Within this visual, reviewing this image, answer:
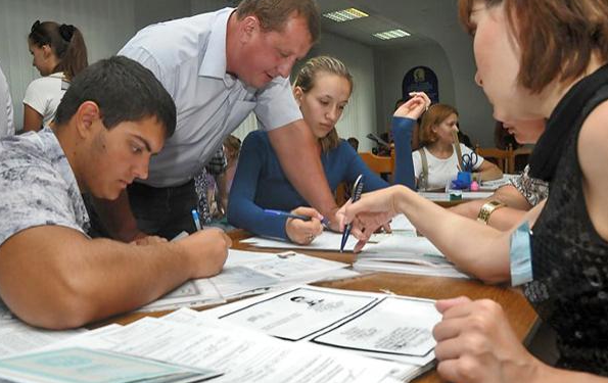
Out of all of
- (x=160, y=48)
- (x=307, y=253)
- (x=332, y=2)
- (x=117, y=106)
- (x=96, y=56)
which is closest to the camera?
(x=117, y=106)

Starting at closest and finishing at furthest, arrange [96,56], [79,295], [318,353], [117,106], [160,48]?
[318,353], [79,295], [117,106], [160,48], [96,56]

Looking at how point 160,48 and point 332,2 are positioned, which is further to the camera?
point 332,2

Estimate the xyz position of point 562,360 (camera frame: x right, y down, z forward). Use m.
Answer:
(0.32, 0.21, 0.69)

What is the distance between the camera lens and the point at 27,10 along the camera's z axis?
4395 mm

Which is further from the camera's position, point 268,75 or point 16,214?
point 268,75

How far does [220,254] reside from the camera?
1052 millimetres

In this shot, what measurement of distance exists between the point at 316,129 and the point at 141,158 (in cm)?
103

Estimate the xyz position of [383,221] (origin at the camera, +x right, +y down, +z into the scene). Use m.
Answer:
(0.19, 0.07, 1.32)

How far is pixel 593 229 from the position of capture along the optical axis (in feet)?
1.90

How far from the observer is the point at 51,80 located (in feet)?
8.89

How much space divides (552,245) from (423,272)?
1.49ft

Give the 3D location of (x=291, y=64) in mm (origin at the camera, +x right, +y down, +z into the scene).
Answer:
(-38, -386, 1692)

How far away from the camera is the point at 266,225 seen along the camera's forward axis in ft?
4.92

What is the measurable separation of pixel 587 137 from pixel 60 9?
16.1ft

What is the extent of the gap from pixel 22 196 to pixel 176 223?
3.44 feet

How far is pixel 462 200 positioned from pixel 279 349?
72.0 inches

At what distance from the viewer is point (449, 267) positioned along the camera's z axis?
111 cm

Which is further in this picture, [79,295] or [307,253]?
[307,253]

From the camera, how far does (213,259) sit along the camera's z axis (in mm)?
1036

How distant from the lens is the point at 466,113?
8074mm

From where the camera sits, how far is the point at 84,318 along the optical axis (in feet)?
2.42

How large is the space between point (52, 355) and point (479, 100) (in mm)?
7857
